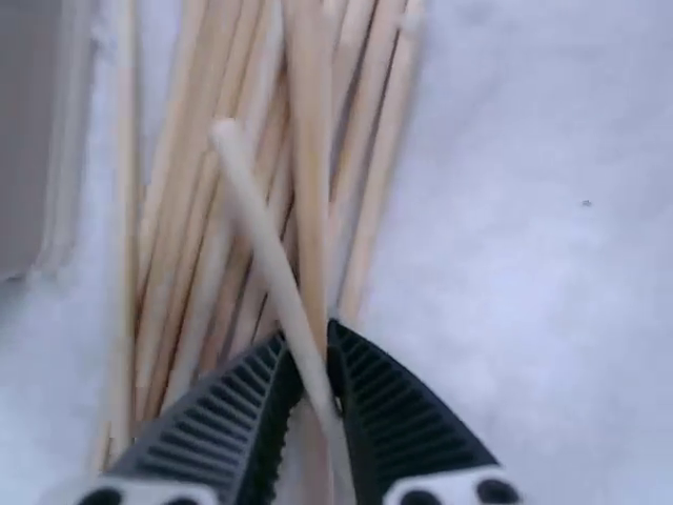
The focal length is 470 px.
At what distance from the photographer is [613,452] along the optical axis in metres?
0.126

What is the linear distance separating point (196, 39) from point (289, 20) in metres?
0.025

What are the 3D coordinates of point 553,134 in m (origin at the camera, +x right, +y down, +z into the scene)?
(0.049, -0.027, 0.108)

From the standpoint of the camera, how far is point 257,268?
12.3 centimetres

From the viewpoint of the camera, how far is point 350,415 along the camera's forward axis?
3.85 inches

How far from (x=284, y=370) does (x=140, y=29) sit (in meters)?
0.091

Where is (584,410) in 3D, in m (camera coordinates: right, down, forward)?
(0.065, 0.041, 0.124)

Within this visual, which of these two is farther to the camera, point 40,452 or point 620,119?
point 40,452

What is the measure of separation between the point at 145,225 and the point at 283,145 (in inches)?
1.87

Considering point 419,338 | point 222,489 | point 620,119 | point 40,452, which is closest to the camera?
point 222,489

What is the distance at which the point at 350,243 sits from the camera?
12.4 cm

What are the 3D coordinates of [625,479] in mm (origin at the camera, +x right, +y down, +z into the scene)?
(78, 61, 128)

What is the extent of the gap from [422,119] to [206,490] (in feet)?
0.290

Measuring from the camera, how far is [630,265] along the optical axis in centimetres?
11.3

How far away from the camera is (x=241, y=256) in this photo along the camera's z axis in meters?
0.121

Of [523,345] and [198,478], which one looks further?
[523,345]

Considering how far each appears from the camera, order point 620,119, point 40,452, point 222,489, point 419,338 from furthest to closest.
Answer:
point 40,452, point 419,338, point 620,119, point 222,489

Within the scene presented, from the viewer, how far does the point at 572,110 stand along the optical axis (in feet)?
0.348

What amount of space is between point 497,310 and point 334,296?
4.2cm

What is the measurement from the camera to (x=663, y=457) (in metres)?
0.124

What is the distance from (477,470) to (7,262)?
0.119 m

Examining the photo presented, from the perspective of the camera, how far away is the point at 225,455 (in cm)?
8.5

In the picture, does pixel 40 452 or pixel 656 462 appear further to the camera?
pixel 40 452
